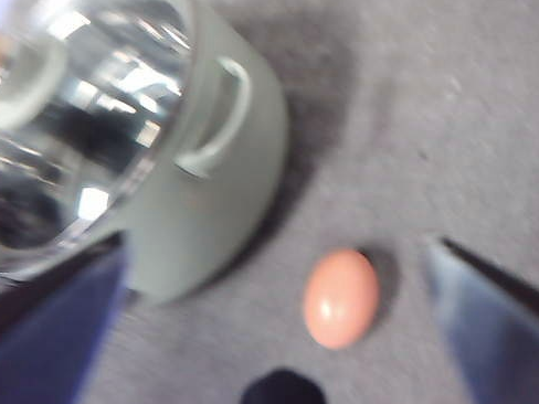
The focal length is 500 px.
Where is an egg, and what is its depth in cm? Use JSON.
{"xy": [341, 294], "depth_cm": 29.5}
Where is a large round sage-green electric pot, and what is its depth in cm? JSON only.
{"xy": [124, 112], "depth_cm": 44.7}
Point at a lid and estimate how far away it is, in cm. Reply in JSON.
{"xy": [108, 53], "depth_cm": 42.4}
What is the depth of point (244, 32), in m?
0.493
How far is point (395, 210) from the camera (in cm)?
33.7
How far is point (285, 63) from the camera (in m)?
0.446
